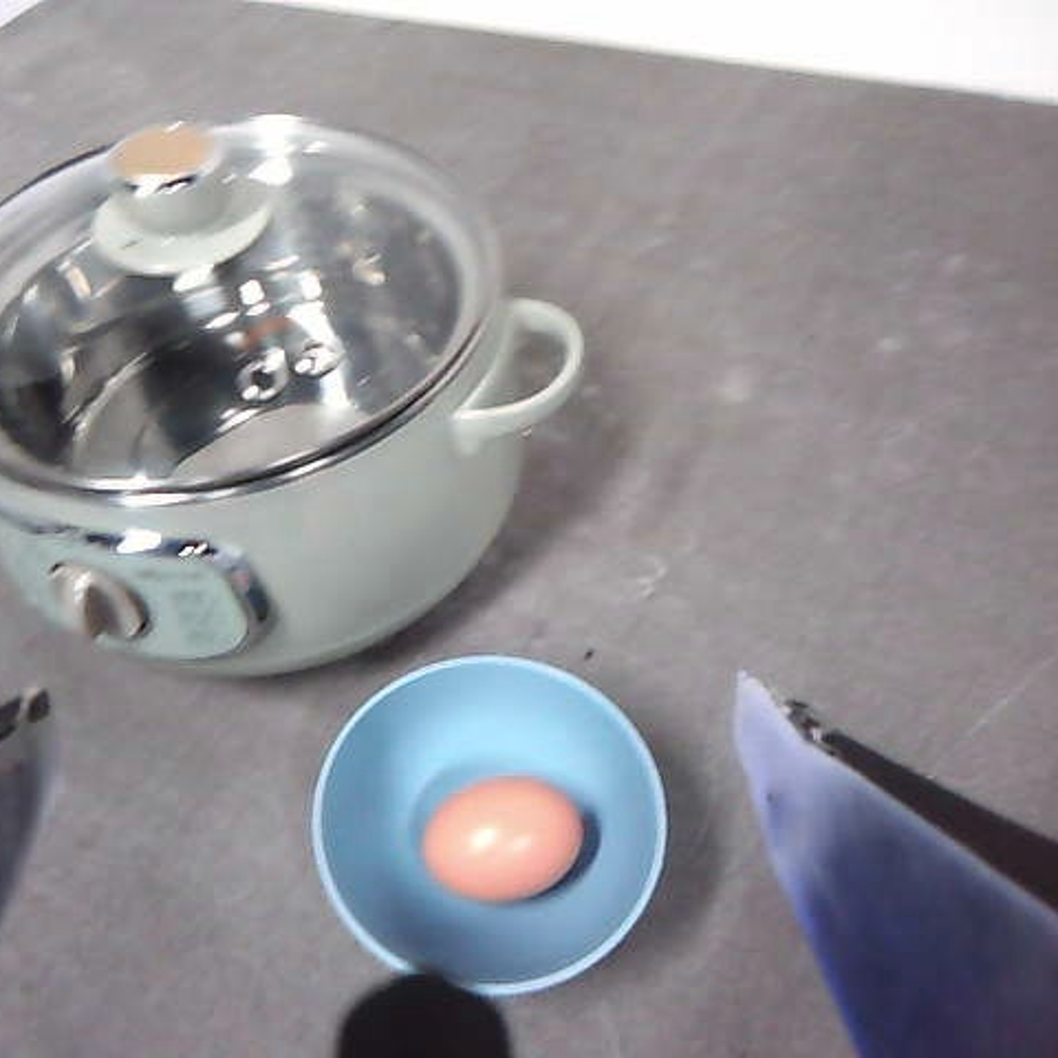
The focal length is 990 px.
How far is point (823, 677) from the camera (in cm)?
41.9
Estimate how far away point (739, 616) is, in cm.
44.4
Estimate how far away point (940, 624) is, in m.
0.427
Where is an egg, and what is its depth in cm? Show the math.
Position in the image: (503, 840)
Opposite edges: (424, 839), (583, 839)
Size in pixels = 583 - 424 = 159 px
Real size: about 5.7 cm
Depth = focal length * real size / size in pixels = 990 * 5.7 / 159 = 35.5 cm
